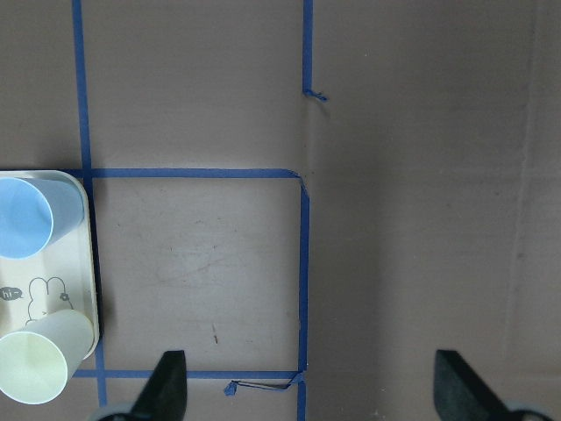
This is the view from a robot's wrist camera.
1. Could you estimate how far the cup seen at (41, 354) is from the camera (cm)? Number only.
45.3
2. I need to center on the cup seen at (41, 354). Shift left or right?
left
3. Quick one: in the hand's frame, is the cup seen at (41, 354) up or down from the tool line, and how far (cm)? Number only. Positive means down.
13.4
